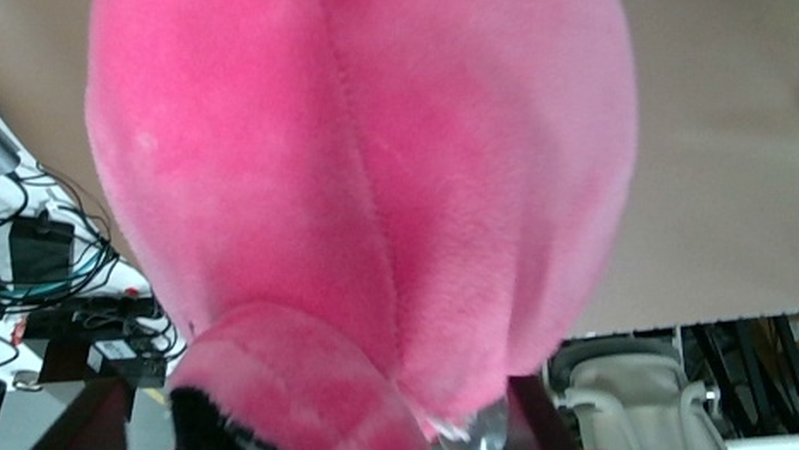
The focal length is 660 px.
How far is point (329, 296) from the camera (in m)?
0.144
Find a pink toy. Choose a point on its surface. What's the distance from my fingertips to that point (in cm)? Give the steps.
Where the fingertips would meet: at (316, 389), depth ≈ 16.4 cm
Pink toy: at (361, 115), depth ≈ 14.6 cm
Forward = object depth − fingertip depth = 14.6 − 16.4 = -1.8 cm
Right of the fingertips ≈ 1.1 cm
Down from the fingertips ≈ -6.7 cm
Distance = √(forward² + right² + down²) = √((-1.8)² + 1.1² + (-6.7)²) = 7.0 cm
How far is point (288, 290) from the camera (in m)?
0.146
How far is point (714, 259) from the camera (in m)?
1.055
